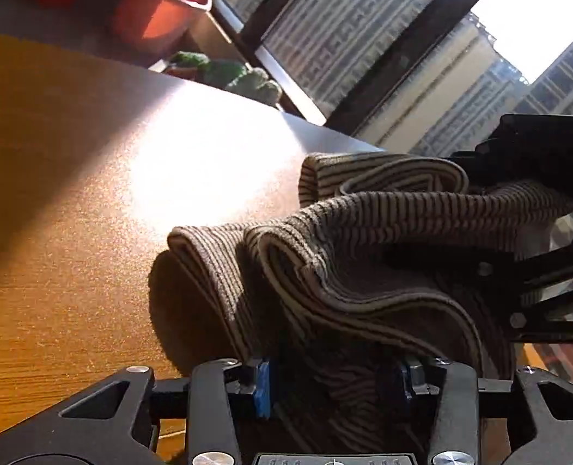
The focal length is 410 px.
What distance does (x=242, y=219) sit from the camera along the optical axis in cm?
23.4

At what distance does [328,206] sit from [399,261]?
4.0cm

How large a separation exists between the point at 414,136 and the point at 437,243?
1.090 metres

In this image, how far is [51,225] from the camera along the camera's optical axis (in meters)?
0.152

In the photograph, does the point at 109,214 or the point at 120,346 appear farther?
the point at 109,214

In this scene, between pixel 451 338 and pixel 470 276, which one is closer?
pixel 451 338

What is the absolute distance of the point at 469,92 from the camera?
1.032m

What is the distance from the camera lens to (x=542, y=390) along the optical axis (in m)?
0.074

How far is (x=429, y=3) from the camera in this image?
3.344 ft

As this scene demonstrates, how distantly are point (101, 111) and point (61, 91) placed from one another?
30 mm

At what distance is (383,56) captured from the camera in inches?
44.77

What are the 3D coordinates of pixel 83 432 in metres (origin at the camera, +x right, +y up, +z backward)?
(-0.039, -0.037, -0.063)

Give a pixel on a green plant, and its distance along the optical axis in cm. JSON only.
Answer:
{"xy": [227, 74], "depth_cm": 139.9}

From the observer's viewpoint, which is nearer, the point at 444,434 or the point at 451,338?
the point at 444,434

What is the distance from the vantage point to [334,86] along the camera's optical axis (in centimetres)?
136.0

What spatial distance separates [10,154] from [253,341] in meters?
0.144

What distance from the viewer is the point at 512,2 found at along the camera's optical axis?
35.93 inches

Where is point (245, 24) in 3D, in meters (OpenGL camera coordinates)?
(-0.193, 0.891, -1.582)

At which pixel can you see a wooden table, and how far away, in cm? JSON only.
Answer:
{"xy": [5, 212], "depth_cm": 14.0}
